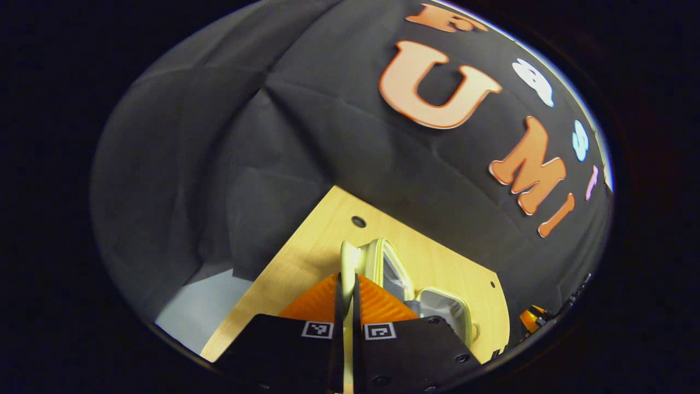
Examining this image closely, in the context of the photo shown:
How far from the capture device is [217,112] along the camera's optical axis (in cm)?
33.0

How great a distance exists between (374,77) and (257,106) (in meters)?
0.391

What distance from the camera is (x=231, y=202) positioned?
539 mm

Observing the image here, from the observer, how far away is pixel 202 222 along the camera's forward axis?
449 millimetres

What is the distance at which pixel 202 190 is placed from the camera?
421mm

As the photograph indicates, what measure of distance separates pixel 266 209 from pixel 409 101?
0.654 m

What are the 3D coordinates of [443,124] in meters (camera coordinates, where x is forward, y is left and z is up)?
(0.429, -0.286, 0.258)

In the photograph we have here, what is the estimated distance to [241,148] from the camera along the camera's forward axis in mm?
483

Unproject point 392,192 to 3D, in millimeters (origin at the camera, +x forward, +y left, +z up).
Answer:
(629, -159, 27)

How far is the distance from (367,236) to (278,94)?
0.585 meters

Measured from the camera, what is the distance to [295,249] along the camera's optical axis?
14.23 inches

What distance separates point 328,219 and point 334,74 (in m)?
0.511

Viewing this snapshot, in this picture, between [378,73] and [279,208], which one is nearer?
[378,73]

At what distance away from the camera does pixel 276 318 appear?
0.060 m

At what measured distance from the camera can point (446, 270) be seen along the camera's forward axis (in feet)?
1.814

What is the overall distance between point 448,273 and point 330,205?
55.3 centimetres

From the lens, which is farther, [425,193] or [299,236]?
[425,193]

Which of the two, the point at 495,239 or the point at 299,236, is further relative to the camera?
the point at 495,239

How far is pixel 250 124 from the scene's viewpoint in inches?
18.12

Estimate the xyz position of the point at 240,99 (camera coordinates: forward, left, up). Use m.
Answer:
(0.374, 0.340, 0.352)

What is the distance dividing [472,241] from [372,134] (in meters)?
0.679
